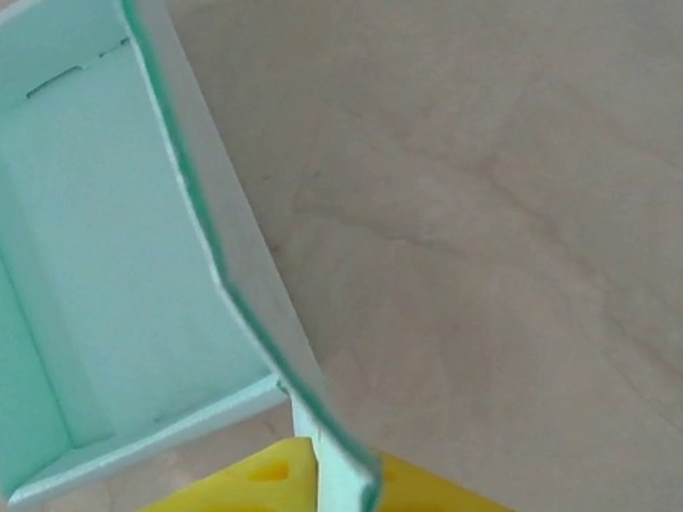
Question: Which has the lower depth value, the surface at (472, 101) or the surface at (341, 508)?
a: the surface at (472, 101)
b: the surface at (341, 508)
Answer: b: the surface at (341, 508)

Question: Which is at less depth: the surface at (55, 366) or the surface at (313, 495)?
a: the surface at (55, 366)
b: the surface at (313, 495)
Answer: b: the surface at (313, 495)

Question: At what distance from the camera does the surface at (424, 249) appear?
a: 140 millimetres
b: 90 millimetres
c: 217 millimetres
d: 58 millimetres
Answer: c: 217 millimetres

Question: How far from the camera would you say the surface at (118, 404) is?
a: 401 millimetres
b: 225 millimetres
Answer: b: 225 millimetres

